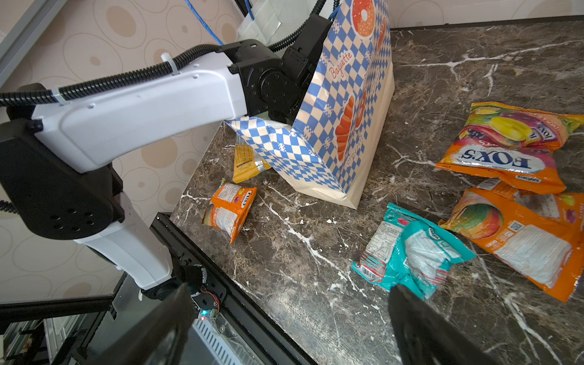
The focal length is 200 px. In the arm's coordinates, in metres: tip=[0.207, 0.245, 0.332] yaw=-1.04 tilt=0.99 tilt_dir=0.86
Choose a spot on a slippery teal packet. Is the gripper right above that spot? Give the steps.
Slippery teal packet: pixel (412, 251)
Spot straight below the gripper: (374, 289)
Gap right in the image ≈ 0.069 m
Gap up in the image ≈ 0.050 m
Image right, in the arm's axes = (cos(yaw), sin(yaw)) = (cos(-1.04), sin(-1.04)) = (0.506, -0.862)
Image up, in the arm's axes = (-sin(yaw), cos(yaw)) = (0.862, 0.506)
Move = gap right × image right + gap up × image up = 0.069 × (0.506, -0.862) + 0.050 × (0.862, 0.506) = (0.078, -0.034) m
Target = tip + move = (0.207, 0.245) + (0.078, -0.034) = (0.285, 0.211) m
Length of the move = √(0.078² + (-0.034)²) = 0.085 m
Lined up (within 0.02 m)? 0.085 ≥ 0.02, so no
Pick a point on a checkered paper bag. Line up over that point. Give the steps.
Checkered paper bag: pixel (321, 152)
Spot straight below the gripper: (374, 289)
Gap right in the image ≈ -0.010 m
Gap up in the image ≈ 0.131 m
Image right, in the arm's axes = (cos(yaw), sin(yaw)) = (cos(-1.04), sin(-1.04)) = (0.506, -0.862)
Image up, in the arm's axes = (-sin(yaw), cos(yaw)) = (0.862, 0.506)
Move = gap right × image right + gap up × image up = -0.010 × (0.506, -0.862) + 0.131 × (0.862, 0.506) = (0.108, 0.075) m
Target = tip + move = (0.207, 0.245) + (0.108, 0.075) = (0.315, 0.320) m
Length of the move = √(0.108² + 0.075²) = 0.131 m
Lined up before moving (within 0.02 m)? 0.131 ≥ 0.02, so no
